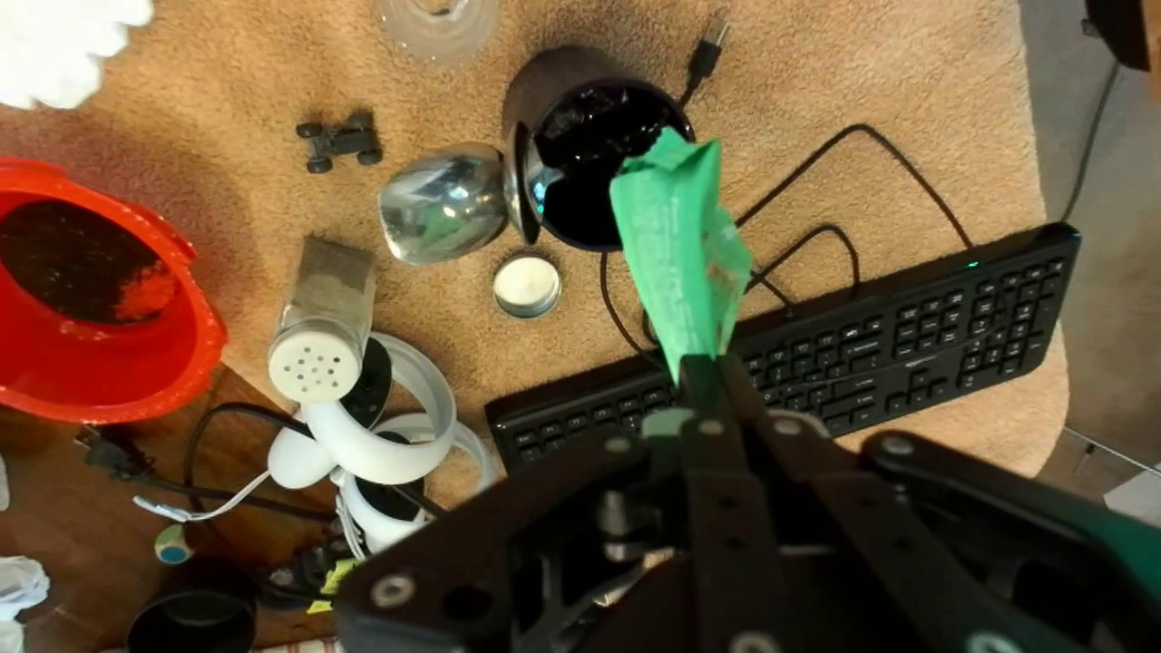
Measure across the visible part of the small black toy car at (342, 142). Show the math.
Real span ≈ 3.5 cm
Edge pixels: (311, 149), (376, 135)
Apparent span = sqrt((376 - 311)^2 + (149 - 135)^2) = 66 px
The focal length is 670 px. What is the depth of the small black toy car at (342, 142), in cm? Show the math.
Distance = focal length * real span / apparent span = 670 * 3.5 / 66 = 35.5 cm
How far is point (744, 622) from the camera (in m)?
0.072
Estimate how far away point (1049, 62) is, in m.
1.305
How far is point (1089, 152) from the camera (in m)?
1.432
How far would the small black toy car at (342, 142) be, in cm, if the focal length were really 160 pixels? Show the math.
Distance = focal length * real span / apparent span = 160 * 3.5 / 66 = 8.5 cm
